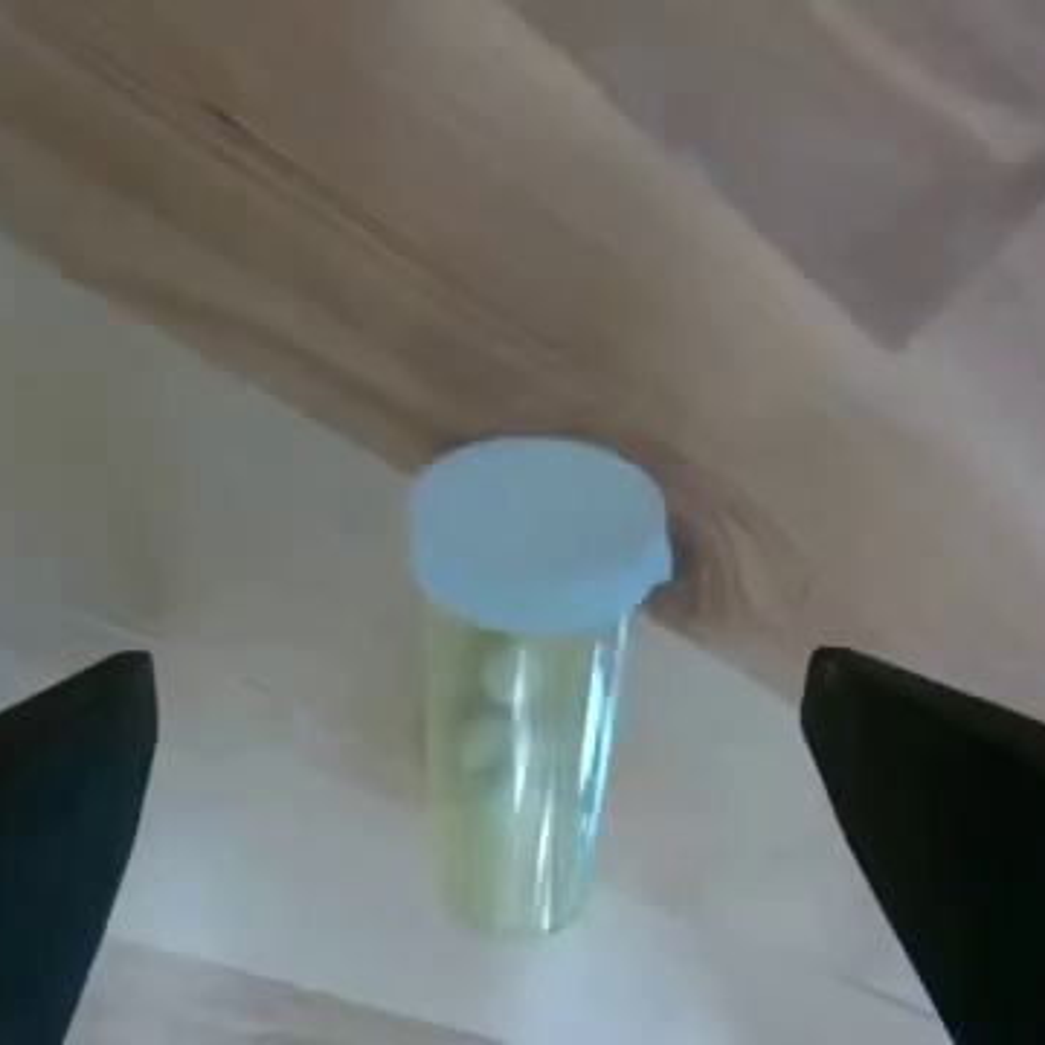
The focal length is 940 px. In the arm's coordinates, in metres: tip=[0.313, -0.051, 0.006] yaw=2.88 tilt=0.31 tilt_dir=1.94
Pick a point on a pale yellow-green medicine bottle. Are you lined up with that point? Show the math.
Pale yellow-green medicine bottle: at (523, 738)
Going straight down, the gripper lands at: (463, 645)
Gap right in the image ≈ 0.009 m
Gap up in the image ≈ -0.016 m
Image right, in the arm's axes = (cos(yaw), sin(yaw)) = (cos(2.88), sin(2.88)) = (-0.966, 0.259)
Image up, in the arm's axes = (-sin(yaw), cos(yaw)) = (-0.259, -0.966)
Move = gap right × image right + gap up × image up = 0.009 × (-0.966, 0.259) + (-0.016) × (-0.259, -0.966) = (-0.005, 0.018) m
Target = tip + move = (0.313, -0.051) + (-0.005, 0.018) = (0.308, -0.033) m
Length of the move = √((-0.005)² + 0.018²) = 0.019 m
Lined up (within 0.02 m)? 0.019 < 0.02, so yes
